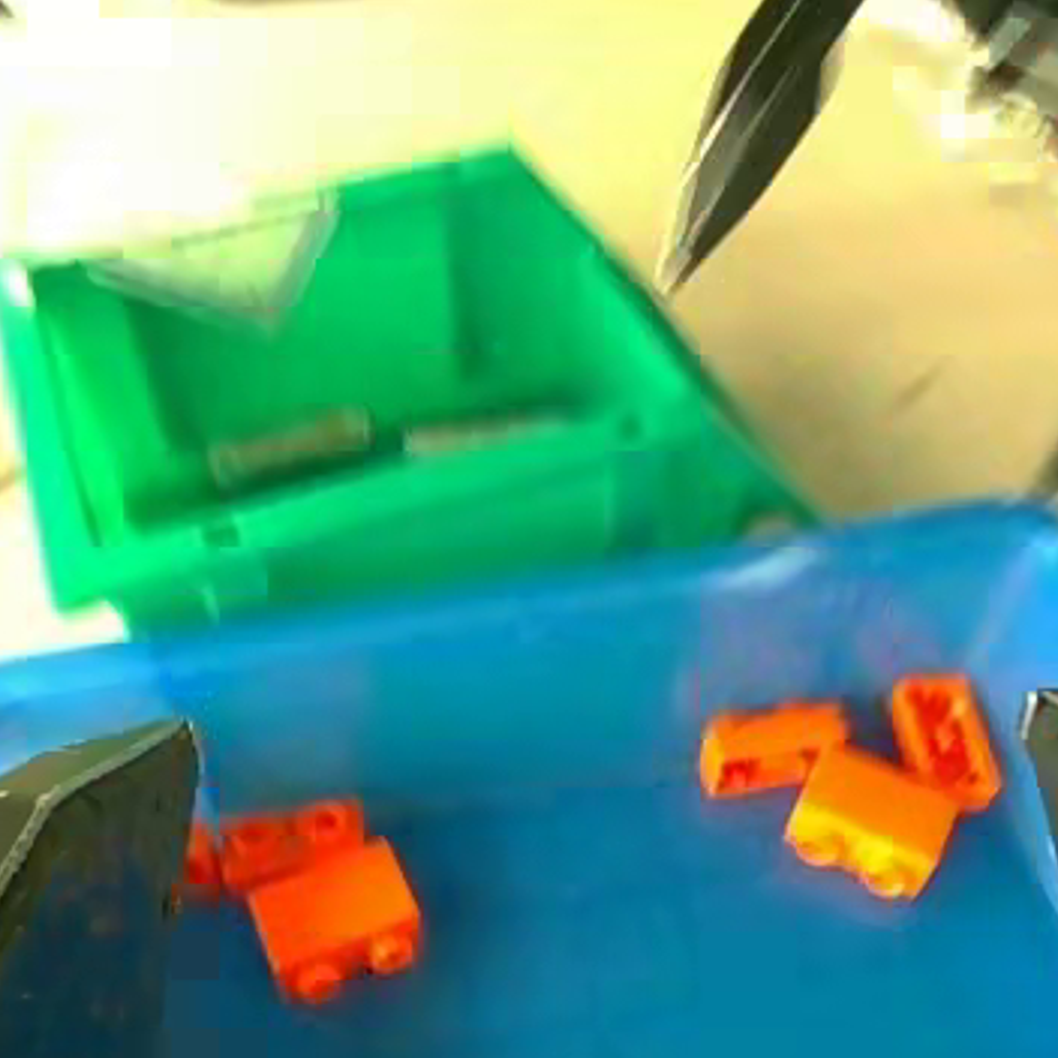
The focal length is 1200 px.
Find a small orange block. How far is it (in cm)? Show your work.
Position in the image: (338, 918)
Edge pixels: (269, 955), (410, 895)
Size in the image = √((410 - 269)² + (955 - 895)²) = 153 px
Physical size ≈ 3.0 cm
Distance = focal length · physical size / size in the image = 1200 · 3.0 / 153 = 23.5 cm
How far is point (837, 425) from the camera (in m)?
0.354
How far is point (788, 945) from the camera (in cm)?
24.9
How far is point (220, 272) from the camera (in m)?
0.298
